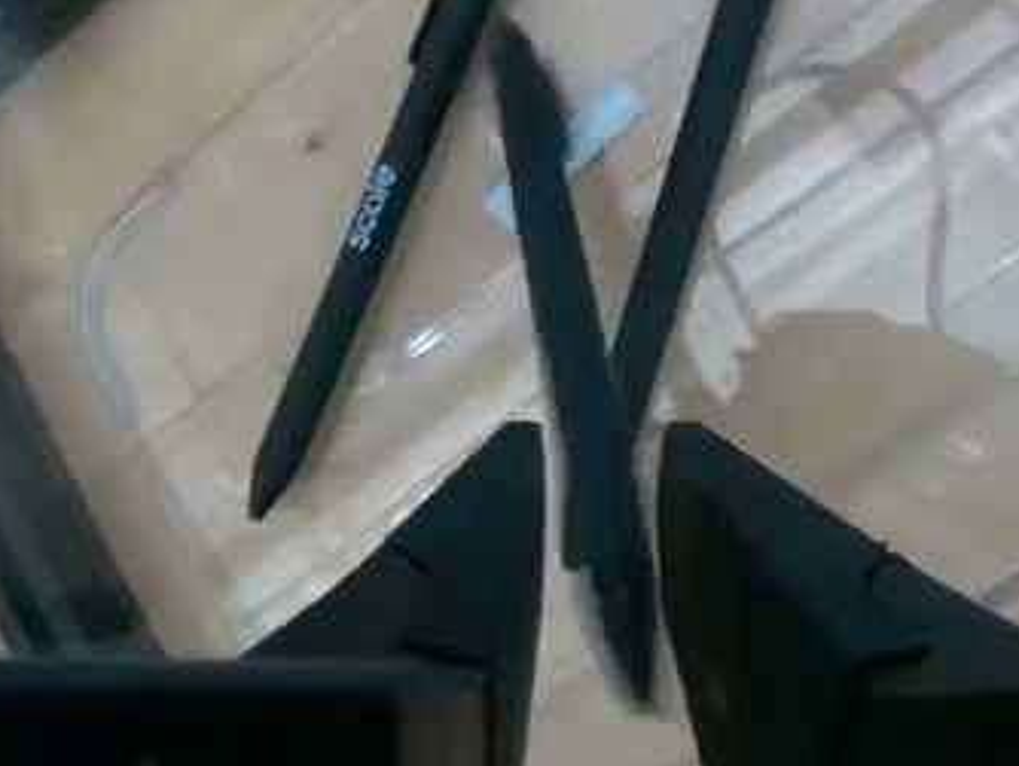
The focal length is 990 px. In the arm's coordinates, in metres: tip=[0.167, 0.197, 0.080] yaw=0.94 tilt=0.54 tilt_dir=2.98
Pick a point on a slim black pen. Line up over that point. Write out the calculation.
Slim black pen: at (544, 221)
Spot straight below the gripper: (691, 460)
Offset right in the image: about -0.028 m
Offset up in the image: about 0.050 m
Image right, in the arm's axes = (cos(yaw), sin(yaw)) = (cos(0.94), sin(0.94)) = (0.590, 0.808)
Image up, in the arm's axes = (-sin(yaw), cos(yaw)) = (-0.808, 0.590)
Move = offset right * image right + offset up * image up = -0.028 * (0.590, 0.808) + 0.050 * (-0.808, 0.590) = (-0.057, 0.007) m
Target = tip + move = (0.167, 0.197) + (-0.057, 0.007) = (0.110, 0.204) m
Distance to move = sqrt((-0.057)^2 + 0.007^2) = 0.057 m
Lined up already (within 0.02 m)? 0.057 >= 0.02, so no
